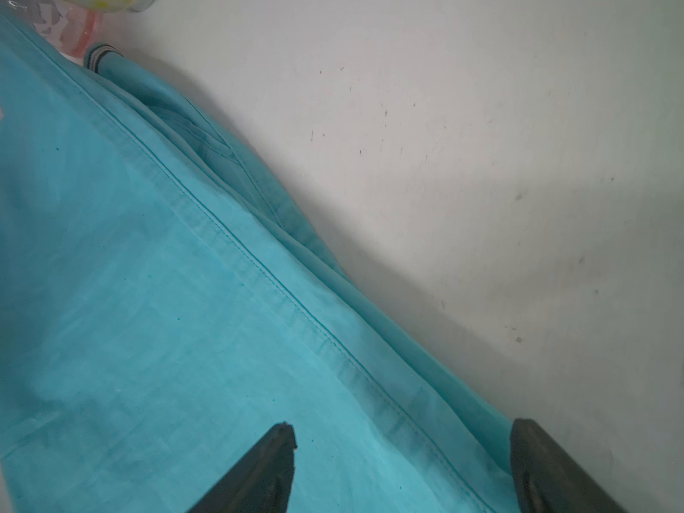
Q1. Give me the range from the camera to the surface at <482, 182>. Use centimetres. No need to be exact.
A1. 13 centimetres

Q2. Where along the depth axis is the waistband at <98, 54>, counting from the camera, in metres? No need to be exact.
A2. 0.24 metres

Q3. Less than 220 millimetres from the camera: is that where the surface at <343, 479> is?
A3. yes

